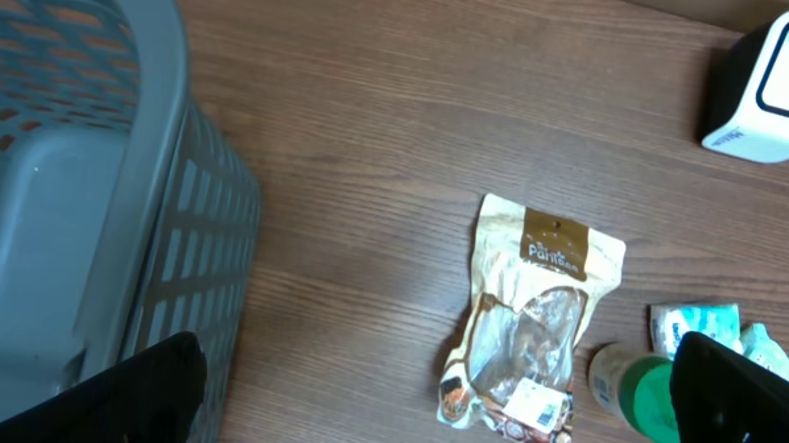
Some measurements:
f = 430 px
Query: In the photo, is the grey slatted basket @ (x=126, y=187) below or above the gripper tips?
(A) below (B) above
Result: (B) above
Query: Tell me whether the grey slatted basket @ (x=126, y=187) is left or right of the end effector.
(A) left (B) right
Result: (A) left
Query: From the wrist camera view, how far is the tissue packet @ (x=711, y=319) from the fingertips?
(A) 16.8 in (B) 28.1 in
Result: (A) 16.8 in
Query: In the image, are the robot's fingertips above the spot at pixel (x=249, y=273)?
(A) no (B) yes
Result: (A) no
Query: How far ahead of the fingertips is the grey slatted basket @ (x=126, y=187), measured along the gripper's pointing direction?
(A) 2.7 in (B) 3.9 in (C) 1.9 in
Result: (A) 2.7 in
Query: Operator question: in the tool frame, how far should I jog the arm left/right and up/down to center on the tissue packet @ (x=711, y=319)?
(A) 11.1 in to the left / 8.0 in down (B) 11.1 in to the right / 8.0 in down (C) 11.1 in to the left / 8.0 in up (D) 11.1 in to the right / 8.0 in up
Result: (B) 11.1 in to the right / 8.0 in down
